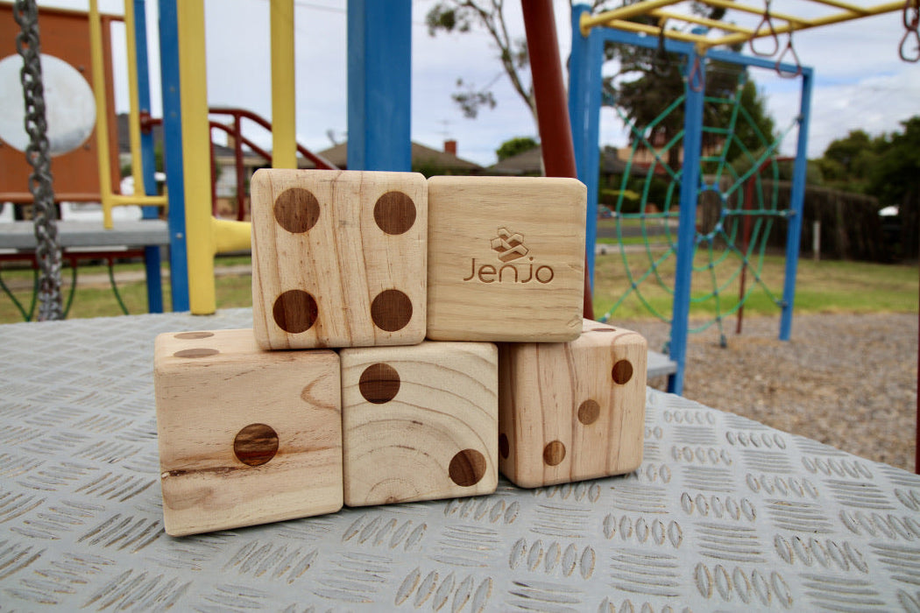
Operator: Is the wooden die with four dots located at x=338, y=257 more than 190 mm wide, edge to edge?
Robot: no
Operator: Width of the giant wooden die located at x=245, y=431 please.
Robot: roughly 101 mm
Operator: Along the viewing direction, how far away is the giant wooden die located at x=245, y=431?
Robot: roughly 382 mm
Operator: Checking: how far is the giant wooden die located at x=245, y=431 from the wooden die with four dots located at x=338, y=257?
Robot: roughly 94 mm
